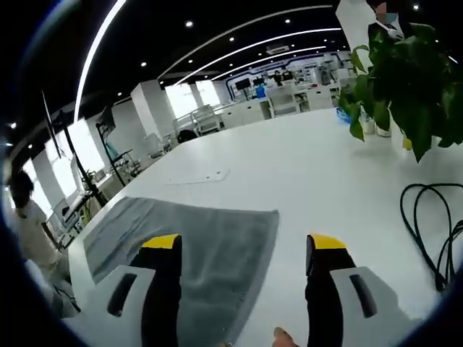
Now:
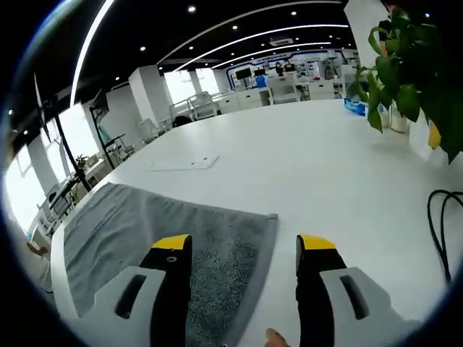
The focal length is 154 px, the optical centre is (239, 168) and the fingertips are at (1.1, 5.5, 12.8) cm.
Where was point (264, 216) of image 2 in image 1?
[267, 212]
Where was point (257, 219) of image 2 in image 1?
[262, 216]
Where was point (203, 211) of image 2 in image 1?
[217, 213]
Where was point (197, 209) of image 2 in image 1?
[212, 212]
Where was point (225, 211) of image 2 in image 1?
[235, 212]
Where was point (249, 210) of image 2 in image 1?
[255, 210]
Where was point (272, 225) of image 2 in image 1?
[274, 220]
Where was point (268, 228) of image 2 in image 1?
[270, 221]
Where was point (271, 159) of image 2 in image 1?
[272, 170]
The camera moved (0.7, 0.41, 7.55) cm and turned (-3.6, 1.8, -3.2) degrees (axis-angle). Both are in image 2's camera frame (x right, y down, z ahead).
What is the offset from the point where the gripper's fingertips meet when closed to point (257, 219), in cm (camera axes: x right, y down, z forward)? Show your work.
In image 1: (262, 216)
Lens distortion: small
Without the rotation = (262, 216) rotated by (3.6, -1.8, 3.2) degrees = (254, 206)
Parallax in y = 206 − 219 = -13 px
Pixels from centre = 206 − 168 = 38 px
Depth = (focal length × move down − pixels from centre × move ahead) / parallax = (154 × 0.41 − 38 × 7.55) / (-13) = (63.14 − 286.9) / (-13) = -223.76 / (-13) = 17.2 cm
Right of the camera ≈ 2.2 cm
Down from the camera ≈ 5.9 cm
From the fingertips = (right, down, depth) − fingertips = (2.2, 5.9, 17.2) − (1.1, 5.5, 12.8) = (1.1, 0.4, 4.4) cm
Between the fingers? no
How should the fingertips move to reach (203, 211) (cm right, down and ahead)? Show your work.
In image 1: (217, 213)
Lens distortion: too large to triangulate
Estimated depth ≈ 21.4 cm
Right of the camera ≈ -5.2 cm
Down from the camera ≈ 6.2 cm
From the fingertips = (right, down, depth) − fingertips = (-5.2, 6.2, 21.4) − (1.1, 5.5, 12.8) = (-6.3, 0.7, 8.6) cm
Between the fingers? no
